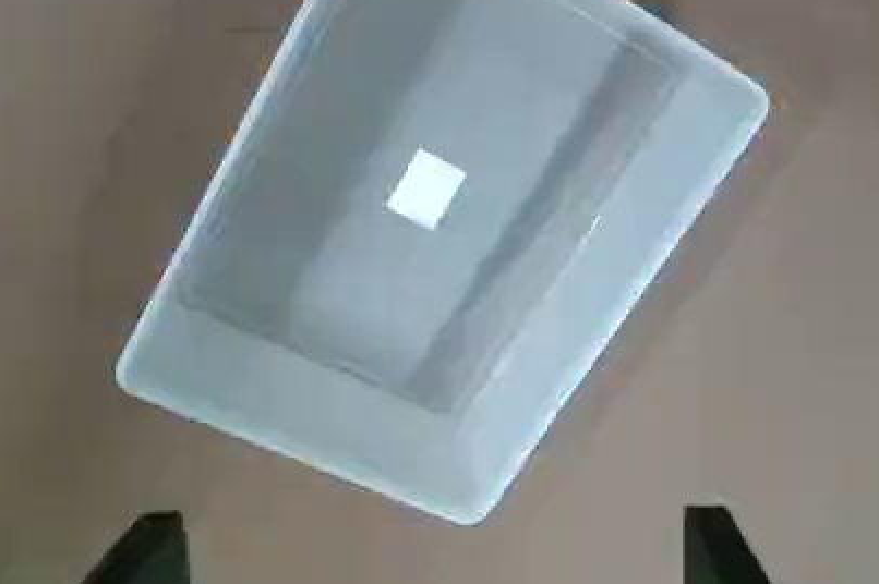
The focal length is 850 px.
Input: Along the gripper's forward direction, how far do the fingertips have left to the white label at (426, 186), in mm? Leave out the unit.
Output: 405
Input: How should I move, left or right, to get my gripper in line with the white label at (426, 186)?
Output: left
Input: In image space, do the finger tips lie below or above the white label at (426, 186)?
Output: below
